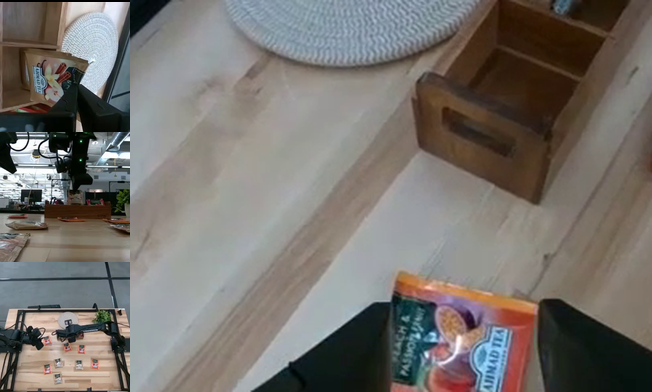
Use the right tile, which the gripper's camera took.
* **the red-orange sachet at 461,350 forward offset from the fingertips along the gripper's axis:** 123 millimeters
